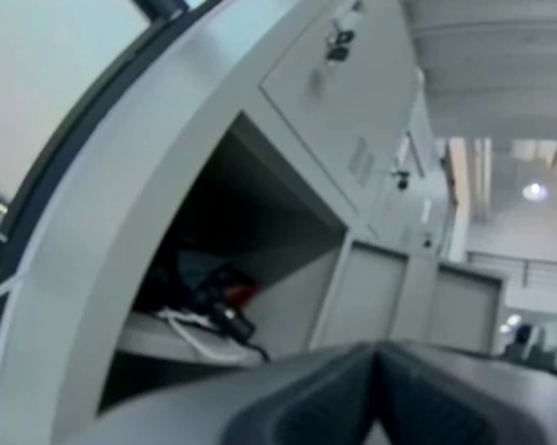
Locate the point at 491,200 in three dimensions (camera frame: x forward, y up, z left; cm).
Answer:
(484.9, 46.3, -472.2)

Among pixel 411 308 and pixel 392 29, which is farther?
pixel 392 29

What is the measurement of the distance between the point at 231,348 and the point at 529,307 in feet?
21.178

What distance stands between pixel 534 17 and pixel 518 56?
27.0 cm

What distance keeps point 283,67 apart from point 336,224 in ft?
0.731

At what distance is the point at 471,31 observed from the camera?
1.052 metres

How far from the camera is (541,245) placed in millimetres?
3892

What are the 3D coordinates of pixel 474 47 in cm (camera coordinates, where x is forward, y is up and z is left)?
(111.8, 105.0, -107.2)

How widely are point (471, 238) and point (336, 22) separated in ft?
21.156

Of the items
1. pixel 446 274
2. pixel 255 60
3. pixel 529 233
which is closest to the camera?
pixel 255 60

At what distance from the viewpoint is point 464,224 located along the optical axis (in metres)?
4.963

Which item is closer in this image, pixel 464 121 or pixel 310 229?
pixel 310 229

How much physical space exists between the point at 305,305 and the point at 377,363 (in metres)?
0.314

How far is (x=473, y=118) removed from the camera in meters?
1.339

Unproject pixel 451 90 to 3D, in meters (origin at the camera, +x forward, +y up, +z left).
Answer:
(1.466, 0.920, -1.125)

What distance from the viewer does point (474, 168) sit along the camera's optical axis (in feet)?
13.792

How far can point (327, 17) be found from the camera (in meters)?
0.288

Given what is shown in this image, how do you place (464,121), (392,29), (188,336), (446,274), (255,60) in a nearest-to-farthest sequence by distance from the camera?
(255,60), (188,336), (446,274), (392,29), (464,121)

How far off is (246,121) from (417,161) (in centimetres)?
50.1

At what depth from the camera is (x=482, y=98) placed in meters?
1.322

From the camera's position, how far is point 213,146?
22.1cm

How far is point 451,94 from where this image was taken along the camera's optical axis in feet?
4.858

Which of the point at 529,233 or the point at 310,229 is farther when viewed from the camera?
the point at 529,233
